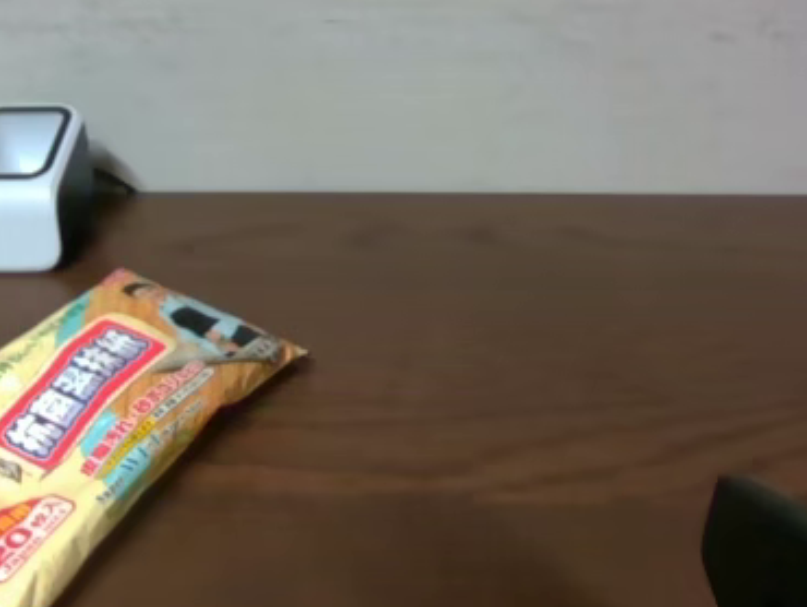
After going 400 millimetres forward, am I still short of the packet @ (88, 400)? nope
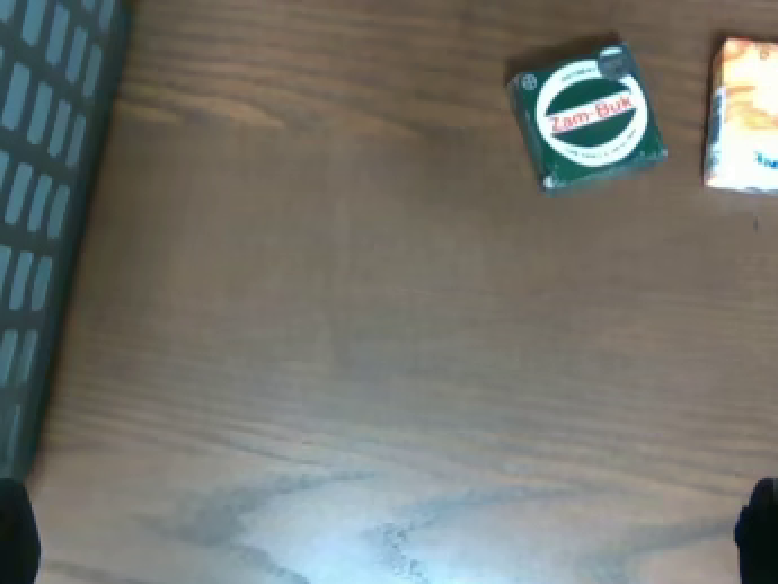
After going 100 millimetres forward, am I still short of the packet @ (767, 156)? yep
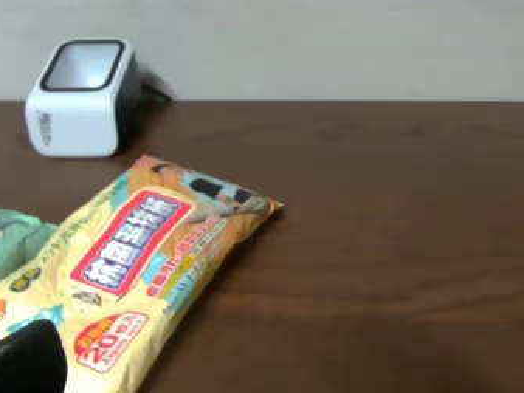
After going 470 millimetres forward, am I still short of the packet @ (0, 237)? nope
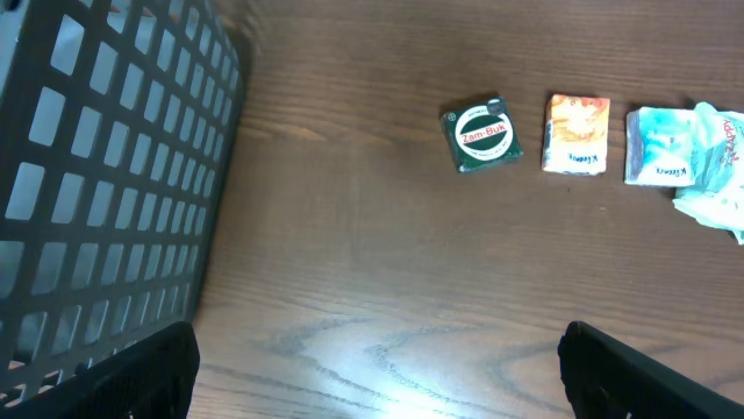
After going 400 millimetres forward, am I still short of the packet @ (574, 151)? nope
